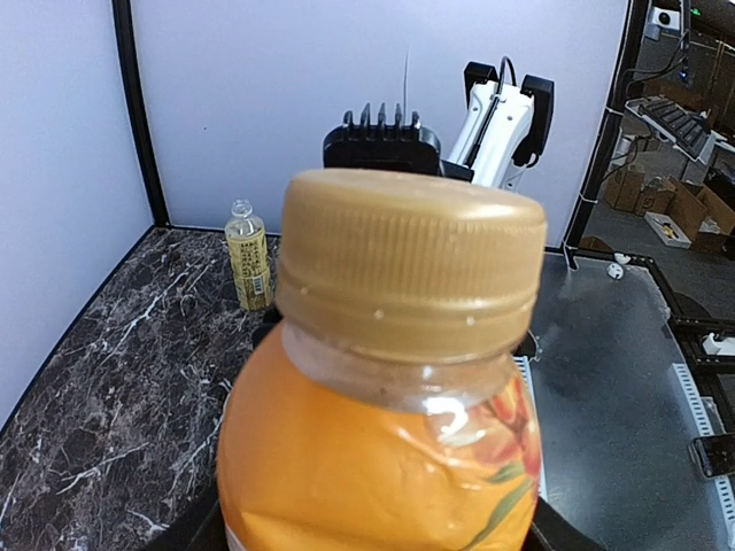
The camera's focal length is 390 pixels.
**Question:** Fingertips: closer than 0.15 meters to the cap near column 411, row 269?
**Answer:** yes

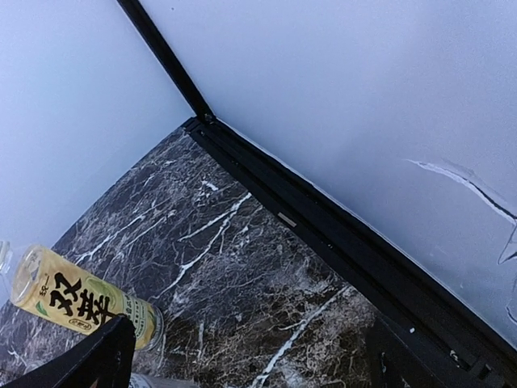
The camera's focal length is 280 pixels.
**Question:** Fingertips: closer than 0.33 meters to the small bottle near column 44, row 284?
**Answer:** yes

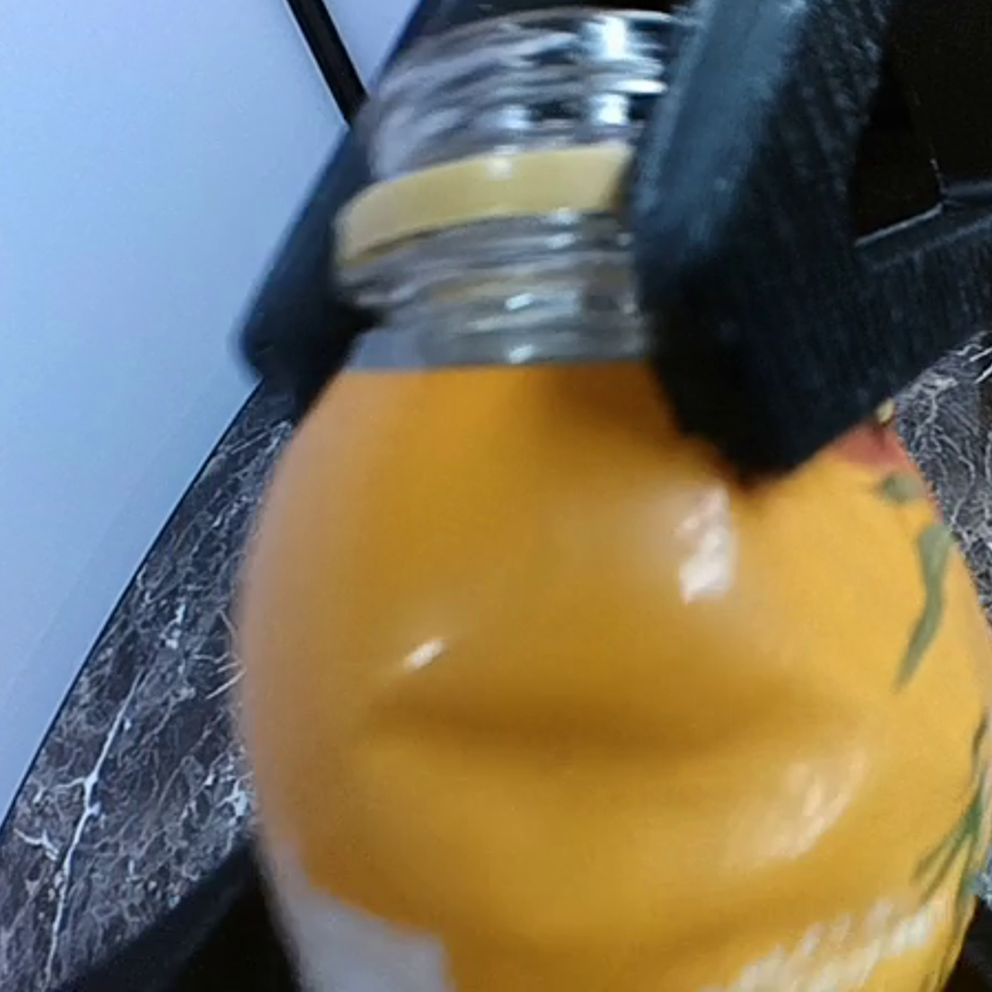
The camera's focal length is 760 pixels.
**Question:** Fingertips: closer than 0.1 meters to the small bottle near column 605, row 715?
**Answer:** yes

